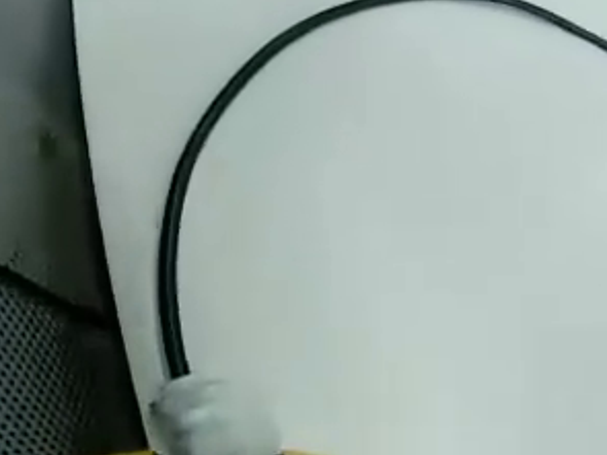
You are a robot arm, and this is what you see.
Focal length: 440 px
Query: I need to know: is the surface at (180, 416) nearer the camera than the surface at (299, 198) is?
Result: Yes
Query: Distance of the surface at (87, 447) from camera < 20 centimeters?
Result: Yes
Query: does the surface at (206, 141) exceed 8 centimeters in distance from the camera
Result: Yes
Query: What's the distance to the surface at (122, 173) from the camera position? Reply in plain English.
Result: The camera sees the surface at (122, 173) at a depth of 16 centimeters.
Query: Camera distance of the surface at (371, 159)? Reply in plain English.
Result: The distance between the lens and the surface at (371, 159) is 17 centimeters.
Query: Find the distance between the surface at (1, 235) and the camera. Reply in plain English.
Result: Measured from the camera, the surface at (1, 235) is 13 centimeters away.
